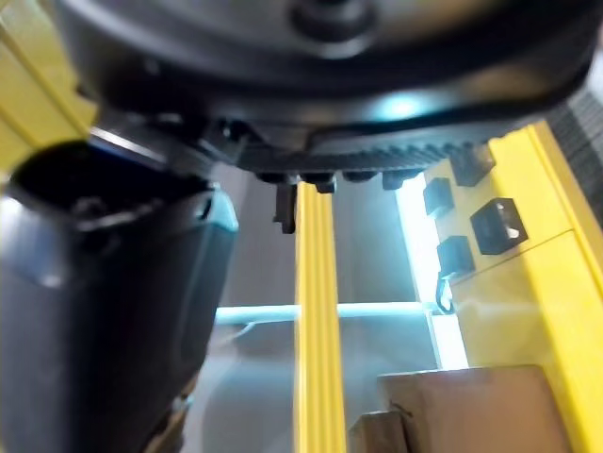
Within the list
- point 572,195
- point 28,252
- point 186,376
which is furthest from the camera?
point 572,195

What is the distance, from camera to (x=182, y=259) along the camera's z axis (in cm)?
6.3

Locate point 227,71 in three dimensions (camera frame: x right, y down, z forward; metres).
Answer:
(-0.013, -0.026, 0.045)

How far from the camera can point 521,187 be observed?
0.596 metres

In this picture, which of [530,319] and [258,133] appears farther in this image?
[530,319]

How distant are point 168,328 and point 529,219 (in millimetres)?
705

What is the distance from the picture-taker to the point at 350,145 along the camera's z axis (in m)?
0.062

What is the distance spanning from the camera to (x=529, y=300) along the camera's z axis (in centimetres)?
57.9

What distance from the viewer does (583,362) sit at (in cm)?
47.3

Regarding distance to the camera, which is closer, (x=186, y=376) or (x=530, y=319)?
(x=186, y=376)

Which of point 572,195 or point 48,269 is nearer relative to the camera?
point 48,269

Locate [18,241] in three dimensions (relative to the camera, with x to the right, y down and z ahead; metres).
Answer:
(-0.043, 0.001, 0.042)

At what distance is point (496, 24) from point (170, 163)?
0.200ft

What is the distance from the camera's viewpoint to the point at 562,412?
0.506 meters

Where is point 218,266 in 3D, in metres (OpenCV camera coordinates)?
(-0.024, 0.009, 0.075)

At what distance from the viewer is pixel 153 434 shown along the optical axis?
2.53 inches

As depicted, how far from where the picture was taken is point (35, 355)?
45mm

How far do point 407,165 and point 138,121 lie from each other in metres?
0.061

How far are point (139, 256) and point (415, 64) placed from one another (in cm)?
5.7

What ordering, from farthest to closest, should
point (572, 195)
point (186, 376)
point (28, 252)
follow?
point (572, 195)
point (186, 376)
point (28, 252)

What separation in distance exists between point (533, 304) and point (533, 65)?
0.692 m

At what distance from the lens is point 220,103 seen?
0.166 feet

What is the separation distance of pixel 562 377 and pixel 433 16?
70.6cm
